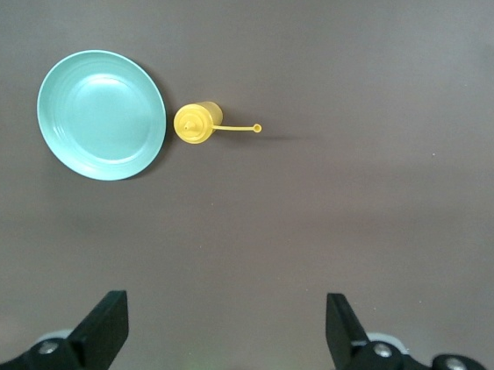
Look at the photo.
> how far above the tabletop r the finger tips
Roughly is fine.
409 millimetres
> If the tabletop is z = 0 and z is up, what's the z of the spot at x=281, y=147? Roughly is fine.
0 millimetres
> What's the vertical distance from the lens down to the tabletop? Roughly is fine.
553 millimetres
